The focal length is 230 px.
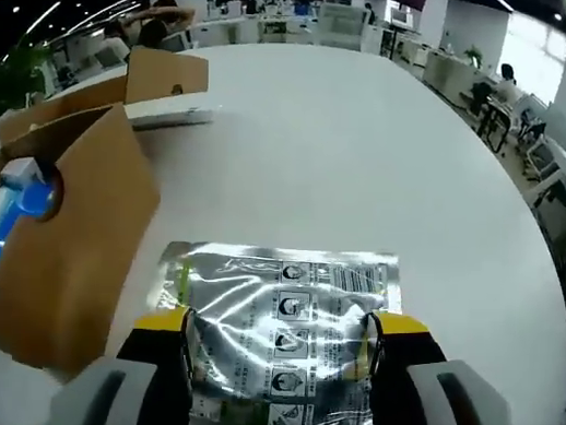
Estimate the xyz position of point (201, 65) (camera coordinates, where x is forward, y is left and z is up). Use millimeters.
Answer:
(191, 82, 152)

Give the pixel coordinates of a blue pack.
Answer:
(25,198)

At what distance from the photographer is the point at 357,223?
0.170 metres

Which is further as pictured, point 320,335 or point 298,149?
point 298,149

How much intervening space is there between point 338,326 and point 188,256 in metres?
0.103

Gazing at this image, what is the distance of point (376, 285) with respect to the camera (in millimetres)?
131

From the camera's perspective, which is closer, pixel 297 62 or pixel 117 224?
pixel 117 224

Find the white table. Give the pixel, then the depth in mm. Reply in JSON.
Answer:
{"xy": [343, 141], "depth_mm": 240}

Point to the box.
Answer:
(71,250)

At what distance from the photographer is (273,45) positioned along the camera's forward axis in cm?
61.8

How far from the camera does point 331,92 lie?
1.102 ft

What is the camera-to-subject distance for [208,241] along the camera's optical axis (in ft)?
0.511

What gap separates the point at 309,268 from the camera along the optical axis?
0.459 ft

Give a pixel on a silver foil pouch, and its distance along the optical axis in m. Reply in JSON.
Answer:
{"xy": [284, 327], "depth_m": 0.115}

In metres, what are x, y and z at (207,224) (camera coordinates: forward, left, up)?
(0.165, 0.056, -0.009)

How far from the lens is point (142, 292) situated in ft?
0.413

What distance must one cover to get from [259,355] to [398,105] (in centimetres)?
40.0

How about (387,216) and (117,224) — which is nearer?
(117,224)

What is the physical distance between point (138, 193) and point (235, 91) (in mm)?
263

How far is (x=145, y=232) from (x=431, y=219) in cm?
23.8

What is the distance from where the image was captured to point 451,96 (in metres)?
2.394
